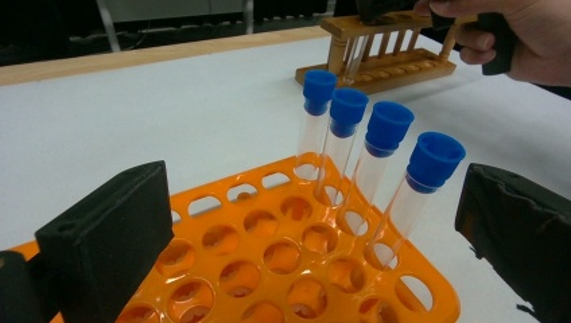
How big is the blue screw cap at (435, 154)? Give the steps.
Physical size: about 2.3 cm
Endpoints: (412, 187), (449, 136)
Apparent size = sqrt((449 - 412)^2 + (187 - 136)^2) = 63 px
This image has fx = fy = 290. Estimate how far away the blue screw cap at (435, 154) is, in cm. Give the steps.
Distance from the camera = focal length * physical size / apparent size = 290 * 2.3 / 63 = 10.6 cm
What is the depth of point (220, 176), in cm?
24.3
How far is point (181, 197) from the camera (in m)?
0.16
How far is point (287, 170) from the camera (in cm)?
18.7
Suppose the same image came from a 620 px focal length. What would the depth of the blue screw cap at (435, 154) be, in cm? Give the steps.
Distance from the camera = focal length * physical size / apparent size = 620 * 2.3 / 63 = 22.6 cm
